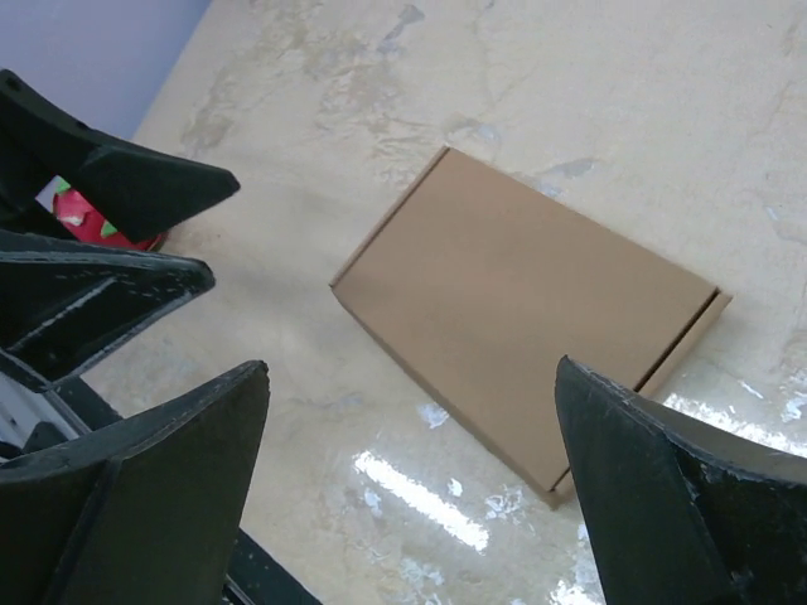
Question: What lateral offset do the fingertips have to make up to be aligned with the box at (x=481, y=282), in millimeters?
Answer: 42 mm right

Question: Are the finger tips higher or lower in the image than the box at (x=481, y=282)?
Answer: lower

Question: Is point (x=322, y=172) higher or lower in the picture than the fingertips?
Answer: higher

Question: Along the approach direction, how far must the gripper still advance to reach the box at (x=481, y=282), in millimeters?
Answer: 123 mm

